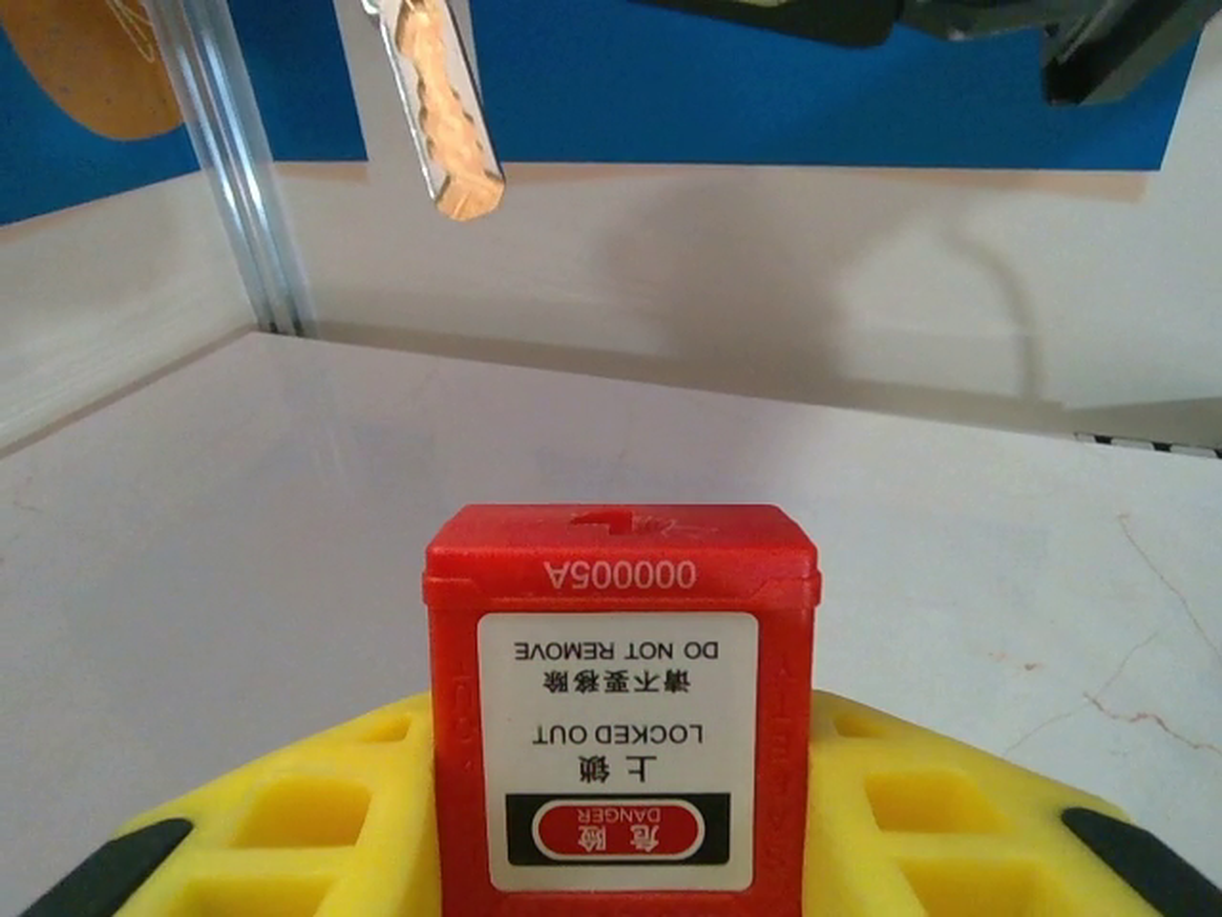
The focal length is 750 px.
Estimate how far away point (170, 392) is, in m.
0.546
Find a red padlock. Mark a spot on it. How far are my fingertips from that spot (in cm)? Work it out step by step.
Where the fingertips would meet: pixel (624, 736), depth ≈ 9.4 cm
Red padlock: pixel (621, 709), depth ≈ 7.2 cm
Forward = object depth − fingertip depth = 7.2 − 9.4 = -2.2 cm
Right of the fingertips ≈ -0.1 cm
Down from the fingertips ≈ -1.1 cm
Straight-line distance = √(forward² + right² + down²) = √((-2.2)² + (-0.1)² + (-1.1)²) = 2.5 cm
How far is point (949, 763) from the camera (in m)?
0.072
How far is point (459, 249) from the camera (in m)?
0.592
